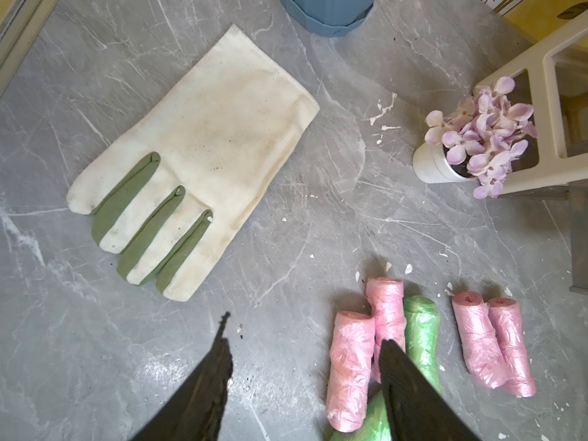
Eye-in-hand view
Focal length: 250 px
On a mirror-reversed display of this view, which side of the glove would the pink roll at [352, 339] show up on, right or left?
Left.
Suppose a fan blew on the glove from the side that faces the centre of the picture. Which way would it get pushed, left or right?
Left.
With y growing downward, would a filter keeping objects whose y is smaller than the y of the pink roll keep the glove?
Yes.
